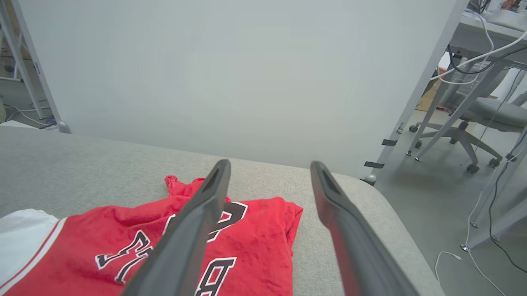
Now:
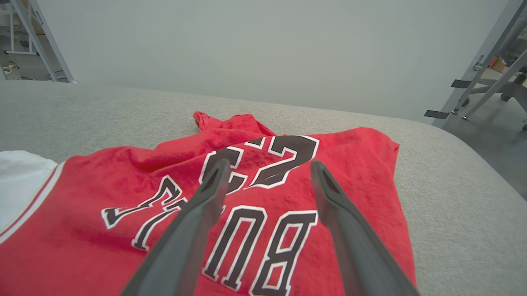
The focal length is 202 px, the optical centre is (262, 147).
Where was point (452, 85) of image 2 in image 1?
[382, 143]
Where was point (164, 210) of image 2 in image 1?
[137, 256]
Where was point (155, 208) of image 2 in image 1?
[131, 254]
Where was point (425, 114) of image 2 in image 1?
[365, 164]
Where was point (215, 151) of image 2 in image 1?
[174, 214]
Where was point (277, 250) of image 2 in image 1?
[206, 284]
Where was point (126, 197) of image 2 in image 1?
[110, 245]
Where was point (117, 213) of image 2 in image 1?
[105, 259]
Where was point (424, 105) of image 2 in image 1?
[363, 157]
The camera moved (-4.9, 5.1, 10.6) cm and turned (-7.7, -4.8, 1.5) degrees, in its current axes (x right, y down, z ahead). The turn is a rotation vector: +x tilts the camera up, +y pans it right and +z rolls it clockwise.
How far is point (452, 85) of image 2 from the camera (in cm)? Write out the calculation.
Same point in image 1: (382, 143)
Lens distortion: too large to triangulate
Depth ~ 50.6 cm
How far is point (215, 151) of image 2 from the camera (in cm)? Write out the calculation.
Same point in image 1: (174, 214)
Lens distortion: small
Without the rotation = (174, 214) rotated by (7.7, 4.8, -1.5) degrees = (197, 185)
Parallax in y = 185 - 151 = 34 px
Pixels from centre = 185 - 147 = 38 px
Depth = (focal length * move down - pixels from centre * move ahead) / parallax = (202 * 5.1 - 38 * 10.6) / 34 = (1030.2 - 402.8) / 34 = 627.4 / 34 = 18.5 cm
